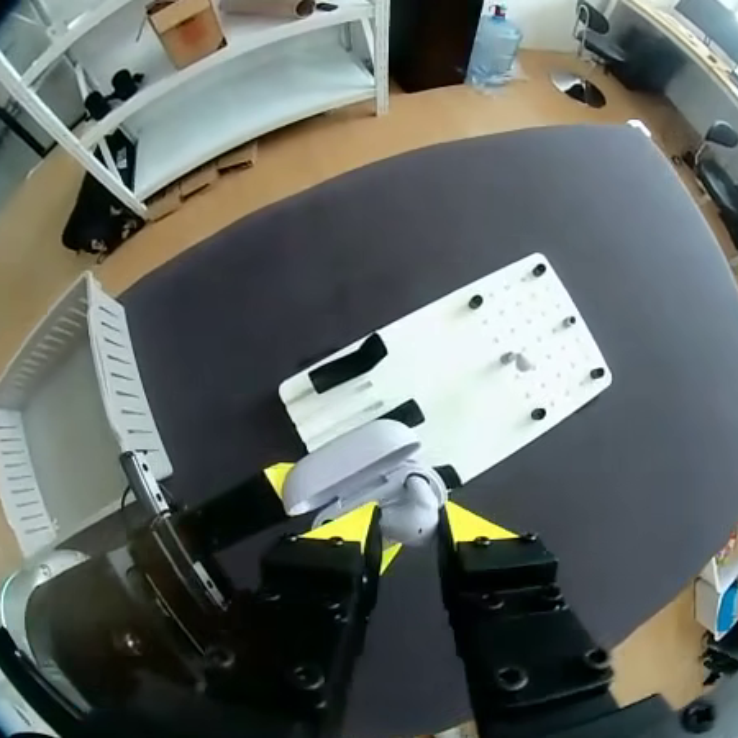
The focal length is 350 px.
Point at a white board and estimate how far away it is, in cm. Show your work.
Position in the image: (446, 351)
Endpoints: (407, 315), (491, 466)
Apparent span = sqrt((491 - 407)^2 + (466 - 315)^2) = 173 px
Physical span ≈ 15.8 cm
Distance = focal length * physical span / apparent span = 350 * 15.8 / 173 = 32.0 cm
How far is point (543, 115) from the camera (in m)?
1.26
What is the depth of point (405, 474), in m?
0.11
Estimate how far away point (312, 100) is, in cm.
99.8
